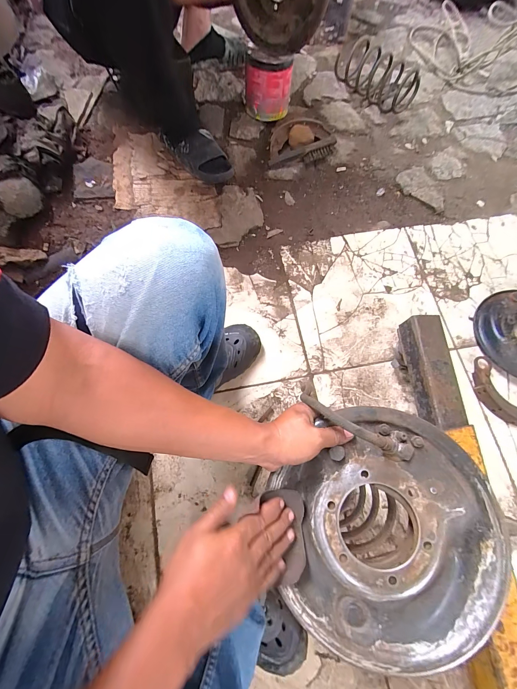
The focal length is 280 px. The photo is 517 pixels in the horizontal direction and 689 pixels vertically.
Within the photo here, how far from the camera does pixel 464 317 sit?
76.5 centimetres

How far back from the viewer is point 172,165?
85.1cm

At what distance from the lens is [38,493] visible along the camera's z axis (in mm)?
277

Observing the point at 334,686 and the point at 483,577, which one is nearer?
the point at 483,577

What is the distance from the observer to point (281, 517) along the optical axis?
33.5 cm

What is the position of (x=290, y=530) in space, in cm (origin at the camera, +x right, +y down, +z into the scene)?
(3.9, 22.5, 33.9)

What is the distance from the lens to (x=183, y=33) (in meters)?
0.913

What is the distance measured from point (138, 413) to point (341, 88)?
1.301 meters

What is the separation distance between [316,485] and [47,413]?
12.19 inches

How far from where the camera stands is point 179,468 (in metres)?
0.626

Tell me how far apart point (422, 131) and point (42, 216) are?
1.217m

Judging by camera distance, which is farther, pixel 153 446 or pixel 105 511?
pixel 105 511

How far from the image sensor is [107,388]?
0.250 metres

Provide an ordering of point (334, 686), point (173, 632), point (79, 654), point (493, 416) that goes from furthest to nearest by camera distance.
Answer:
point (493, 416), point (334, 686), point (79, 654), point (173, 632)

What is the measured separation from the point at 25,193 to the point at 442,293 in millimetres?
1135

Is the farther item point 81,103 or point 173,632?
point 81,103

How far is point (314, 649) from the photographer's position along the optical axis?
539mm

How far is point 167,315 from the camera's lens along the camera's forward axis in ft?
0.901

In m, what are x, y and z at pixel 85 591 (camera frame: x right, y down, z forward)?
(-0.171, 0.245, 0.277)

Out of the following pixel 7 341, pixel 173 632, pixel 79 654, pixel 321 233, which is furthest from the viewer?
pixel 321 233

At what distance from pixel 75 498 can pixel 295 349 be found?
0.544 m

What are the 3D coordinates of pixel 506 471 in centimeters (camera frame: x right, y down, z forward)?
(57.4, 29.4, 64.7)

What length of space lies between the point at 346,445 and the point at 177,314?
0.268 metres
